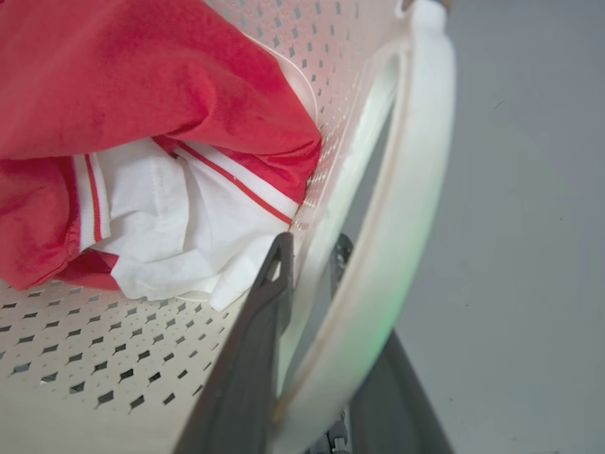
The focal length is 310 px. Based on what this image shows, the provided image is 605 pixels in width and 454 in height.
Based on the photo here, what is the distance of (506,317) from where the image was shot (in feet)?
1.127

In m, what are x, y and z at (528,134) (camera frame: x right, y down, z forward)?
(0.333, -0.137, 0.444)

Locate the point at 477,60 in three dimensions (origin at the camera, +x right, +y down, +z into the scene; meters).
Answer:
(0.256, -0.245, 0.441)

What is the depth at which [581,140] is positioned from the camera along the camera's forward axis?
0.446 m

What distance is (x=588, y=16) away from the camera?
441mm

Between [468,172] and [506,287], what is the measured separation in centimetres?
17.5

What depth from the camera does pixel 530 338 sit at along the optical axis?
0.344 m

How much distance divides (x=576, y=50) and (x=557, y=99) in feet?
0.280

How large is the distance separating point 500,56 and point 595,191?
249 millimetres

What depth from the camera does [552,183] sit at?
17.52 inches

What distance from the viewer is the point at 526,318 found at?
1.124ft

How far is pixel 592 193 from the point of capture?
0.447 meters

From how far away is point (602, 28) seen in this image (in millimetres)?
442

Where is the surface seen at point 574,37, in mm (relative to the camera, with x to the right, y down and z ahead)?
(413, -288, 442)

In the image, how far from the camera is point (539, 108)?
1.456 feet
